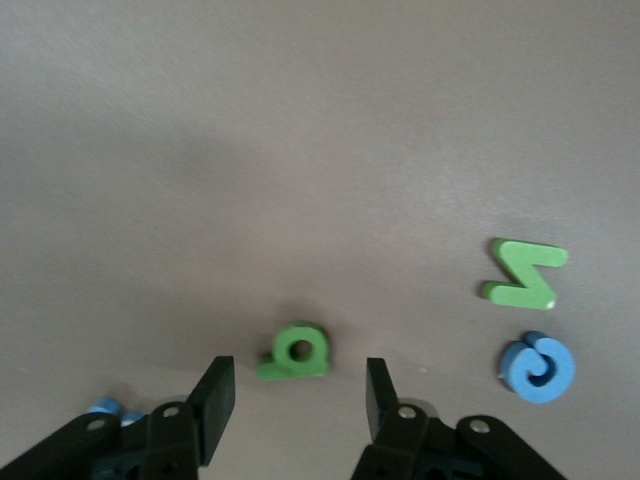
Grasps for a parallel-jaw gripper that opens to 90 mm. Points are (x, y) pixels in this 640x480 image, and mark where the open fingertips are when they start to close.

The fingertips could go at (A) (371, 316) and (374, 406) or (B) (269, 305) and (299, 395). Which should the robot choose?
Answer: B

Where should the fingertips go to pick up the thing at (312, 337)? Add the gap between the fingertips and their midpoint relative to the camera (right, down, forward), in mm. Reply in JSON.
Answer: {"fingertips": [[289, 300], [294, 392]], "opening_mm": 44, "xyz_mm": [-14, 46, 173]}

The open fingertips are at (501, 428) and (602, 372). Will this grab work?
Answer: No

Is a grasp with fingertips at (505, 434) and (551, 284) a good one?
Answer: No

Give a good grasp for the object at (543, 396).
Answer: [[496, 405], [569, 321]]

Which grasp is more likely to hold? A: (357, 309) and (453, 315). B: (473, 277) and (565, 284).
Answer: B

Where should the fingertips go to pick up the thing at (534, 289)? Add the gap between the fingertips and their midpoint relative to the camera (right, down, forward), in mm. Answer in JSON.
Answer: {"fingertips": [[510, 318], [533, 225]], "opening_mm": 43, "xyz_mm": [90, 13, 174]}

